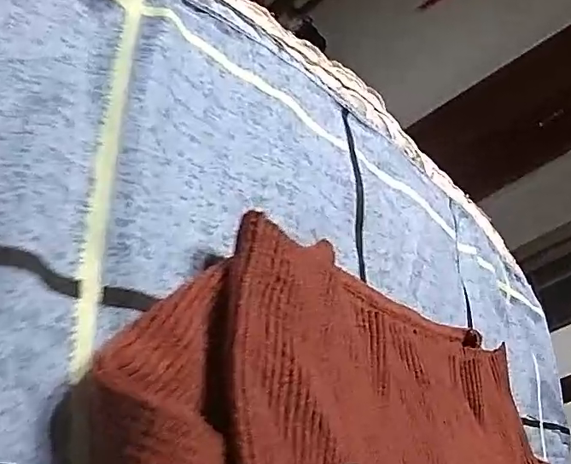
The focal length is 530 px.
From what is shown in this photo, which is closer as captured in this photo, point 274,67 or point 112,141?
point 112,141

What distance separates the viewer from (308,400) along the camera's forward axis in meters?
0.177

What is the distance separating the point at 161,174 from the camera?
0.197 metres

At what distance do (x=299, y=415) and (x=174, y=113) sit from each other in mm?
134

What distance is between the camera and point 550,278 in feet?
8.697

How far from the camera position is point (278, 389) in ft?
0.567

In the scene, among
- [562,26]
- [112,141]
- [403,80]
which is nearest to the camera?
[112,141]

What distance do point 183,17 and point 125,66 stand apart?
0.067 meters

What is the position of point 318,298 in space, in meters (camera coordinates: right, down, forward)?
(0.014, 0.028, 0.223)

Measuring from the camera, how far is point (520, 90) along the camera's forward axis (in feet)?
7.455

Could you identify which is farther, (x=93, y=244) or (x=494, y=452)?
(x=494, y=452)

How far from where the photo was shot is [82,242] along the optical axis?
15.6 cm

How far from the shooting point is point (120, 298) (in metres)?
0.158

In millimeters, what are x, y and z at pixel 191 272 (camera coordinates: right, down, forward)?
(-34, 15, 188)

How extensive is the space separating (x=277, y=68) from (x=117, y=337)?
213 millimetres

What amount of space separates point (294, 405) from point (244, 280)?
4.6 centimetres

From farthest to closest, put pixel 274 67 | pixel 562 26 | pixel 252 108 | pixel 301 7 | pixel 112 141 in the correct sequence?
pixel 301 7, pixel 562 26, pixel 274 67, pixel 252 108, pixel 112 141

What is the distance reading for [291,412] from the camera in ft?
0.557

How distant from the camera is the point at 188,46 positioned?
0.249 meters

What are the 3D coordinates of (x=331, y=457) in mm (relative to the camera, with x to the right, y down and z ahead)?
(19, 79, 175)

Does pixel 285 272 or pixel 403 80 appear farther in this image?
pixel 403 80
